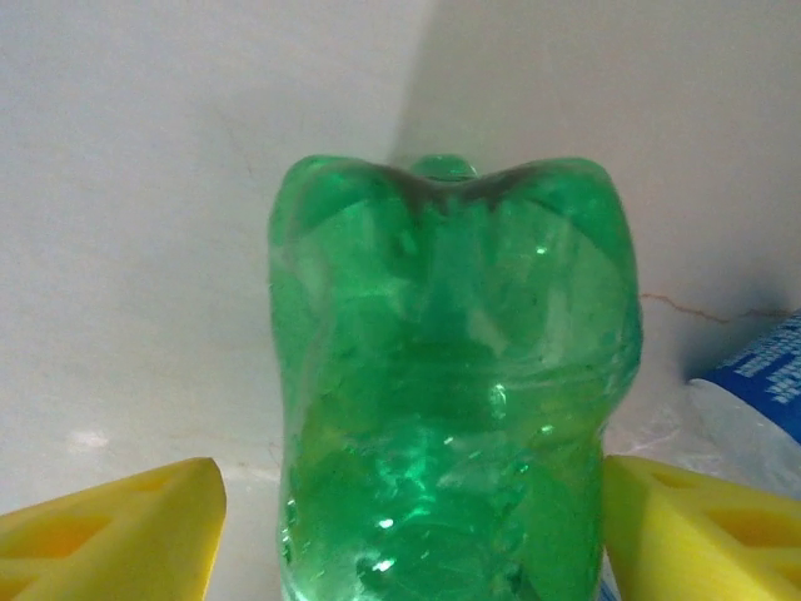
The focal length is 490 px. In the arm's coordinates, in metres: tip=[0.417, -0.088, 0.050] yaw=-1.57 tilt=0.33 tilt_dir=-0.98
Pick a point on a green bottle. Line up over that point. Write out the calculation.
Green bottle: pixel (444, 388)
Spot straight below the gripper: (409, 483)
Offset right in the picture ≈ 0.000 m
Offset up in the picture ≈ 0.029 m
Picture right, in the arm's axes = (cos(yaw), sin(yaw)) = (cos(-1.57), sin(-1.57)) = (0.001, -1.000)
Picture up, in the arm's axes = (-sin(yaw), cos(yaw)) = (1.000, 0.001)
Move = offset right × picture right + offset up × picture up = 0.000 × (0.001, -1.000) + 0.029 × (1.000, 0.001) = (0.029, 0.000) m
Target = tip + move = (0.417, -0.088) + (0.029, 0.000) = (0.446, -0.088) m
Distance to move = √(0.029² + 0.000²) = 0.029 m
Lined up before moving (within 0.02 m)? 0.029 ≥ 0.02, so no
